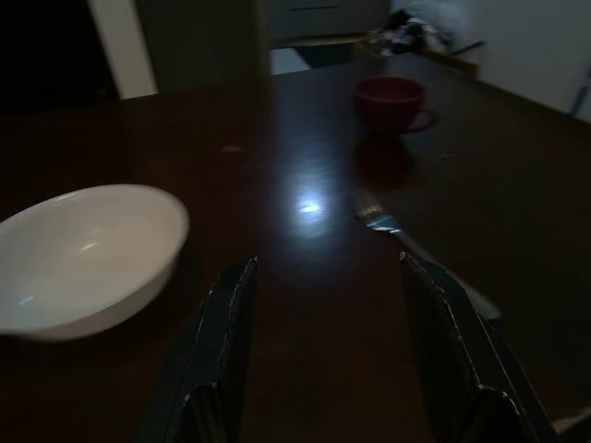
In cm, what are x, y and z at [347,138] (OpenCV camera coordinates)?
(6.4, -10.9, 50.6)

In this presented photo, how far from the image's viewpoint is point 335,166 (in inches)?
17.66

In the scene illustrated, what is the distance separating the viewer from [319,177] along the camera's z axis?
43.0cm

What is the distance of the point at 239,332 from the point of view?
80 millimetres

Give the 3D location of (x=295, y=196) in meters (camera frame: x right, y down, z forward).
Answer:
(-0.004, -0.026, 0.401)

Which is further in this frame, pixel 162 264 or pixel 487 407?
pixel 162 264

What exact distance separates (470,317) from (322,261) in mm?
246

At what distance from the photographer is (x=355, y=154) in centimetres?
47.3

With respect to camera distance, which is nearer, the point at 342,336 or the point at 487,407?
the point at 487,407

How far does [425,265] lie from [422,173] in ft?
1.160

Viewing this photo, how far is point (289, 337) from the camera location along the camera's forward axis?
10.47 inches

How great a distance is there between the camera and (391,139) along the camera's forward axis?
0.489 metres

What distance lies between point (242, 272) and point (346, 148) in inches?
16.16

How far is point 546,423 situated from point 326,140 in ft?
1.519

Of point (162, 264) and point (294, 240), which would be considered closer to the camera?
point (162, 264)

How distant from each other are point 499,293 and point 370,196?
0.155m

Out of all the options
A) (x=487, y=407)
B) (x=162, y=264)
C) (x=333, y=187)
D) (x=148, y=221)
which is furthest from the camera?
(x=333, y=187)

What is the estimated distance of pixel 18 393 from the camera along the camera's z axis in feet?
0.809

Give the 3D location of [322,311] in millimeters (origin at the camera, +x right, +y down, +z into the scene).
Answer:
(17, 67, 282)

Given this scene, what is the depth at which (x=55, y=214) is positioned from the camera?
1.051ft

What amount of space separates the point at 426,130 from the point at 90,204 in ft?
1.359

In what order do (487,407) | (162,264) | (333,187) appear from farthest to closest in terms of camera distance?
(333,187) → (162,264) → (487,407)

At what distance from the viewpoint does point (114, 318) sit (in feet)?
0.792
